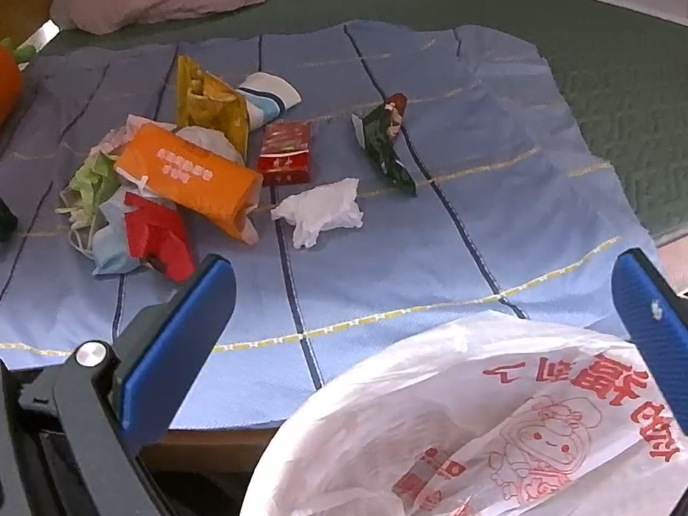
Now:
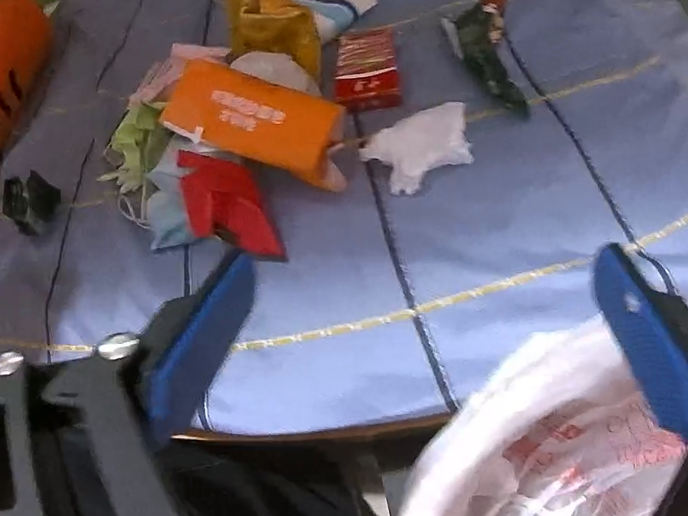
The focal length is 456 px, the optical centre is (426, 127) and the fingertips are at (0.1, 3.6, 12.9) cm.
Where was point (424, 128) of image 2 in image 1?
[324, 196]
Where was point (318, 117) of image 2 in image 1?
[240, 178]
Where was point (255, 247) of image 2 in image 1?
[177, 277]
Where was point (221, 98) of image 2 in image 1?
[165, 156]
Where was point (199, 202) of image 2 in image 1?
[138, 234]
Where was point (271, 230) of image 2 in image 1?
[193, 264]
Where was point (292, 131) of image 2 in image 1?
[218, 187]
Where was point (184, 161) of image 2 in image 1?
[129, 201]
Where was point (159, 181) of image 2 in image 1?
[109, 214]
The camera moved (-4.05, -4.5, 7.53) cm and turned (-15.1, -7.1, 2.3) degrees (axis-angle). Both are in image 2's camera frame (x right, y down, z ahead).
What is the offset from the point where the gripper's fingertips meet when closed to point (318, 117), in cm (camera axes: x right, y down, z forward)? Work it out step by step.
Match in image 1: (240, 178)
Lens distortion: too large to triangulate
Depth by eye ≈ 32.7 cm
Right of the camera ≈ -7.9 cm
Down from the camera ≈ -0.8 cm
From the fingertips = (right, down, depth) − fingertips = (-7.9, -0.8, 32.7) − (0.1, 3.6, 12.9) = (-8.0, -4.4, 19.8) cm
Between the fingers? no
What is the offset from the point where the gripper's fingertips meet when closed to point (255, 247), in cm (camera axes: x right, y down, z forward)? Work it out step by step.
Match in image 1: (177, 277)
Lens distortion: too large to triangulate
Depth by eye ≈ 30.2 cm
Right of the camera ≈ -12.3 cm
Down from the camera ≈ 8.6 cm
From the fingertips = (right, down, depth) − fingertips = (-12.3, 8.6, 30.2) − (0.1, 3.6, 12.9) = (-12.4, 5.0, 17.3) cm
Between the fingers? no
